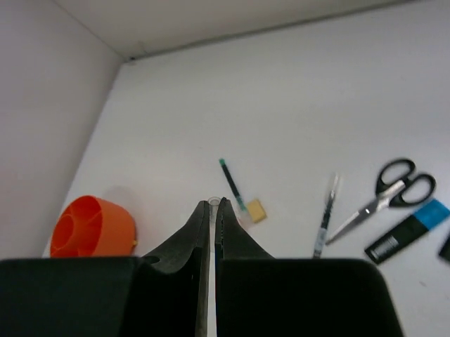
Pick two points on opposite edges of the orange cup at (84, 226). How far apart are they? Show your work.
Real span ≈ 14.0 cm
Opposite edges: (55, 226), (134, 226)
Span in the image = 134 - 55 = 79 px
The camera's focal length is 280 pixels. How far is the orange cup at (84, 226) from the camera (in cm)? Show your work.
Distance = focal length · real span / span in the image = 280 · 14.0 / 79 = 49.6 cm
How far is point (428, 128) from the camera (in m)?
0.368
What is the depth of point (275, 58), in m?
0.547
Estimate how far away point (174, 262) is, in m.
0.070
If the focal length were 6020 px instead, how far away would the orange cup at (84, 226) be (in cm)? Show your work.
Distance = focal length · real span / span in the image = 6020 · 14.0 / 79 = 1066.8 cm
